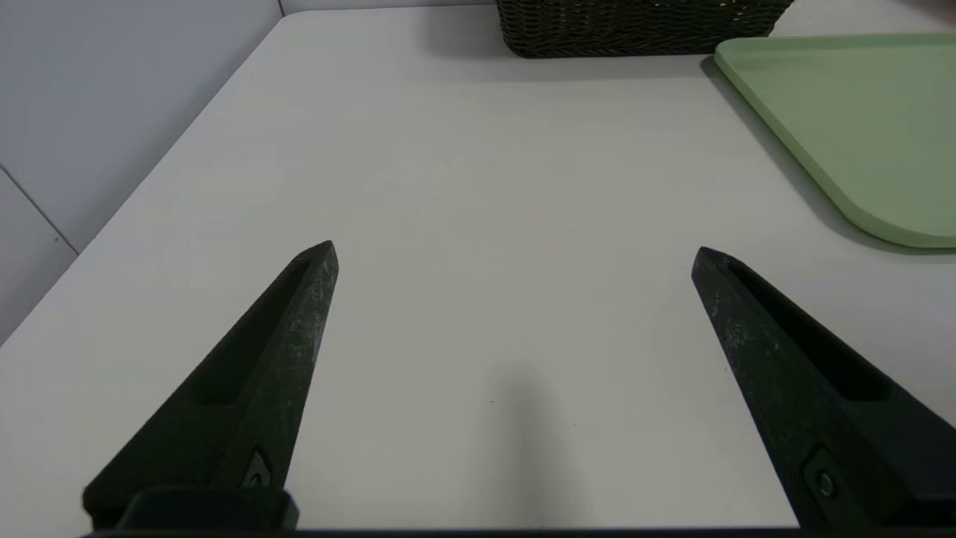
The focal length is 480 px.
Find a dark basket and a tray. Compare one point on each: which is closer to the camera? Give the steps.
Dark basket: pixel (635, 29), depth ≈ 41.1 cm
Tray: pixel (859, 119), depth ≈ 33.5 cm
Comparison: 33.5 < 41.1
Closer: tray
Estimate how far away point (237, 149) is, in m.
0.339
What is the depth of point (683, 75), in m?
0.400
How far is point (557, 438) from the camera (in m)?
0.181
